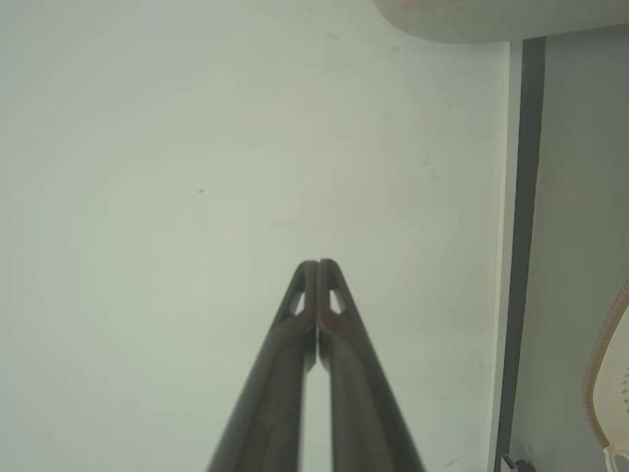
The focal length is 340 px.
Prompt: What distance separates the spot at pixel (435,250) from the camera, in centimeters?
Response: 61.5 centimeters

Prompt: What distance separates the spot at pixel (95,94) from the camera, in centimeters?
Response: 48.4 centimeters

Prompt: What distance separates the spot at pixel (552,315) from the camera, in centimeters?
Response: 54.2 centimeters

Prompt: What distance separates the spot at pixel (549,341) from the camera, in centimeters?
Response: 55.3 centimeters

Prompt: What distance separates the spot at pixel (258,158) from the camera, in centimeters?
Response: 53.4 centimeters

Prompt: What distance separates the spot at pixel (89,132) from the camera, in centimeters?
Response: 49.6 centimeters

